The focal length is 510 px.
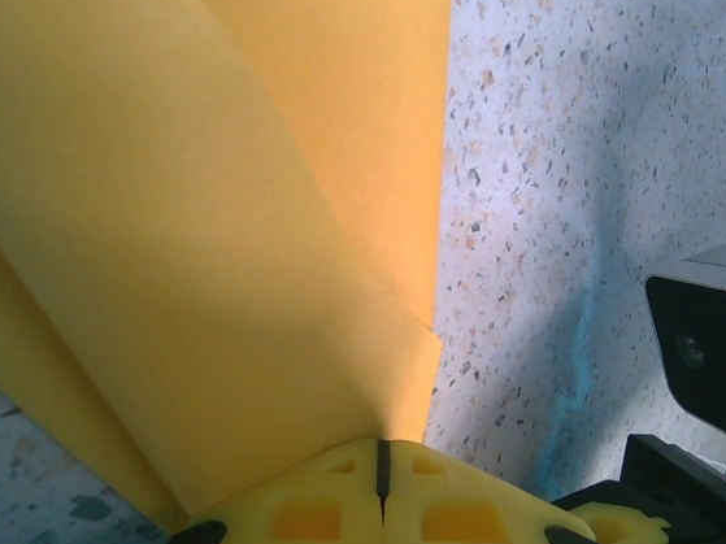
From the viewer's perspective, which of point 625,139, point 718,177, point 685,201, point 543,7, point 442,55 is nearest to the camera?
point 442,55

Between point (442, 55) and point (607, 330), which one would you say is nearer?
point (442, 55)

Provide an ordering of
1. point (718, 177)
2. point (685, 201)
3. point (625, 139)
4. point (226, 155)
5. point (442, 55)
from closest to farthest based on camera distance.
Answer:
point (226, 155) → point (442, 55) → point (625, 139) → point (685, 201) → point (718, 177)

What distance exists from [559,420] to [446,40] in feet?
0.398

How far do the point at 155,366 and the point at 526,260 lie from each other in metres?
0.092

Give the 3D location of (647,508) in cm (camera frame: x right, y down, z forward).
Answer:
(7.3, 6.1, 12.6)

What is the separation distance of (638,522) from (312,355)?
3.96 inches

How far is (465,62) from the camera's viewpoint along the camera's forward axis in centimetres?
9.5

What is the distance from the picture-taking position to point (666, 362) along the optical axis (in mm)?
134

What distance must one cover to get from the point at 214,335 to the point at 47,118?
3.0cm

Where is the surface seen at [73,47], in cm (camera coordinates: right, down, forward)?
(-2.7, -2.1, 4.9)

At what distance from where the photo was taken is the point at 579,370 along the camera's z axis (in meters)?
0.162

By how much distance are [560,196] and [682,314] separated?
0.136 feet

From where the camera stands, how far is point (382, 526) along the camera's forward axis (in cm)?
6.2

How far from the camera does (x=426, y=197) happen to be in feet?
0.300

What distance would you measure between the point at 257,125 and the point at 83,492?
49 millimetres

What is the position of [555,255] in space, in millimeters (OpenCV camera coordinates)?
(52, -5, 134)

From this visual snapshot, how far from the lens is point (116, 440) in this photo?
6.2 centimetres

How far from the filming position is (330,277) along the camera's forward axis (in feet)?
0.251

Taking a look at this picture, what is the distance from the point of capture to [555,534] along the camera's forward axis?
5.9cm

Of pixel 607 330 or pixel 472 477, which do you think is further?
pixel 607 330

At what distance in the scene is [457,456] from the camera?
0.389 feet

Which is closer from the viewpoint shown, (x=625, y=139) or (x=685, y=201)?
(x=625, y=139)
